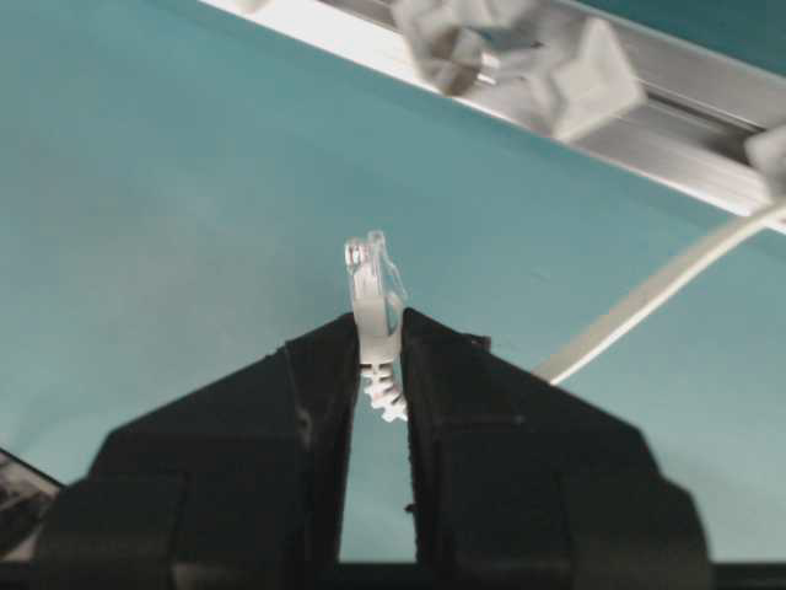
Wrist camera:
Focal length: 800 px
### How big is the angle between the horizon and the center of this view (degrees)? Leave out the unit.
65

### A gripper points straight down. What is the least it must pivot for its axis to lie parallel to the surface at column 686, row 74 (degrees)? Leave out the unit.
51

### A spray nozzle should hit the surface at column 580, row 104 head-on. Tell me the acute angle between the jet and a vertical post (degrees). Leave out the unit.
15

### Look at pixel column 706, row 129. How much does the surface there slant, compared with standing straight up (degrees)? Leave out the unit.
79

